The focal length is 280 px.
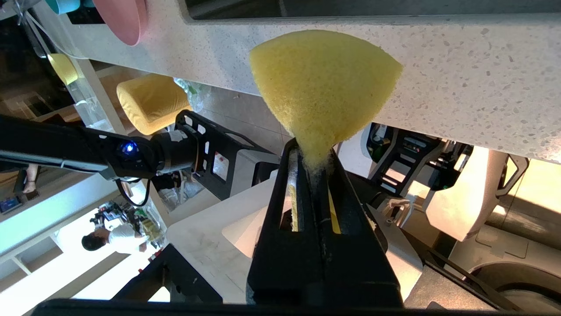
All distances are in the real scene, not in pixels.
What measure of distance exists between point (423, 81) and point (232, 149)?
395 mm

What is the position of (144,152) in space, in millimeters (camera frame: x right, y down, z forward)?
(-266, -14, 547)

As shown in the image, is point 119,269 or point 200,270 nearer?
point 200,270

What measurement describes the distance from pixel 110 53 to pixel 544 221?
1466 mm

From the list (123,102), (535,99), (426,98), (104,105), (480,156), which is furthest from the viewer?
(123,102)

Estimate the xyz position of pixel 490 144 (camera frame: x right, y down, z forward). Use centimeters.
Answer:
(17.5, -1.3, 23.3)

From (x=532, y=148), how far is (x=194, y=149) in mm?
557

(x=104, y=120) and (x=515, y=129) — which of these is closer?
(x=515, y=129)

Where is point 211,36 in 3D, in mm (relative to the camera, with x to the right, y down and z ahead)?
(-103, -181, 414)

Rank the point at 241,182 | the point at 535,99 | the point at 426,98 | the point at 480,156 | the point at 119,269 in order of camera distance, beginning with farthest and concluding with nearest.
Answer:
1. the point at 119,269
2. the point at 480,156
3. the point at 241,182
4. the point at 426,98
5. the point at 535,99

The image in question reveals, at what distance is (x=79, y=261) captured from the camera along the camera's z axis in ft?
11.326

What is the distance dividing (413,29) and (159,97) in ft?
6.963

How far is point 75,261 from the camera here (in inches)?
136.21

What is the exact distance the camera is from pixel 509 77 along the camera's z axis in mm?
203

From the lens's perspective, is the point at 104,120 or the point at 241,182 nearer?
the point at 241,182

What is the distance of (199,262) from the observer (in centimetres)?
29.5

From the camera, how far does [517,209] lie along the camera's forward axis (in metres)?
1.019

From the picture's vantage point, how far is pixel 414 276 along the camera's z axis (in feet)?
1.229

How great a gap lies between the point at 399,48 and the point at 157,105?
2091mm

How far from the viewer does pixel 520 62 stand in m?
0.195

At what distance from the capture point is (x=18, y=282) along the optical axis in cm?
332.6

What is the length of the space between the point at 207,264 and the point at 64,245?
4425mm

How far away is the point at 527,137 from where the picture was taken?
21.4 cm
